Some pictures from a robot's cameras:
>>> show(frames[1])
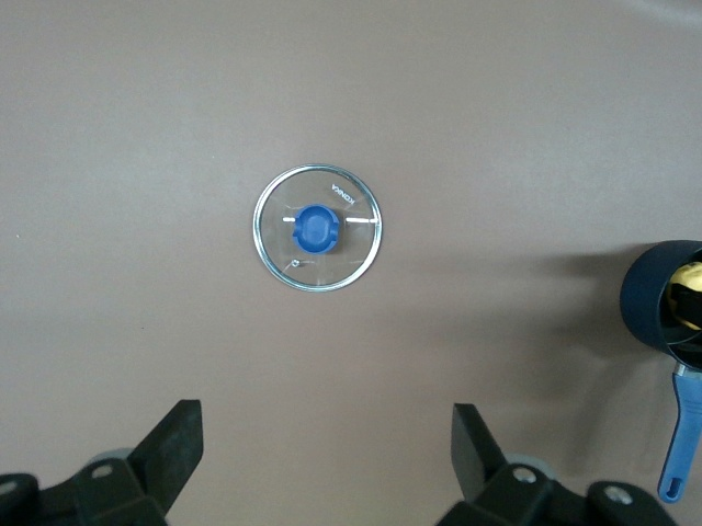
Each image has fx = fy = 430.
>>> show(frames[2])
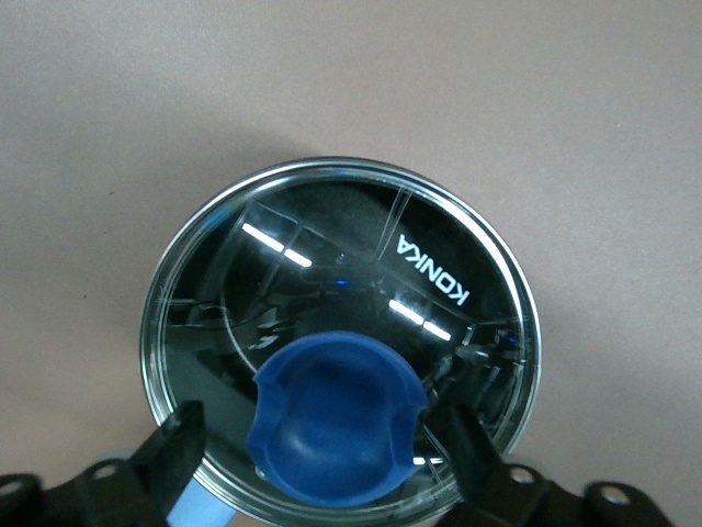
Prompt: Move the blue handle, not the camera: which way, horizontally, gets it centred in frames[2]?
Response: Right

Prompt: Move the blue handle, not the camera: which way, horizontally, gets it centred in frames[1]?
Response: Left

